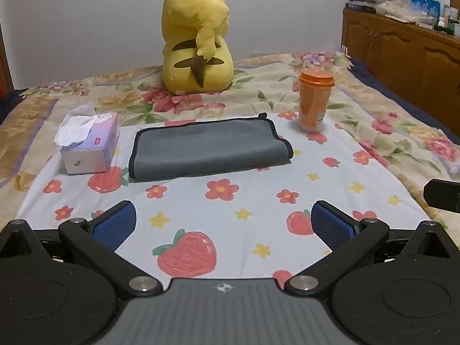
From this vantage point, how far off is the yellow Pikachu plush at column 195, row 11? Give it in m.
0.723 m
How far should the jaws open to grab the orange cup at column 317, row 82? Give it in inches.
2.6 in
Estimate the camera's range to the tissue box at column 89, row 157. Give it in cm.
45.7 cm
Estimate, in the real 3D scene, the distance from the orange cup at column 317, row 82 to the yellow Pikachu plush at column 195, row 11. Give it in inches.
16.4 in
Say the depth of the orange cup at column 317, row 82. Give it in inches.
21.6 in
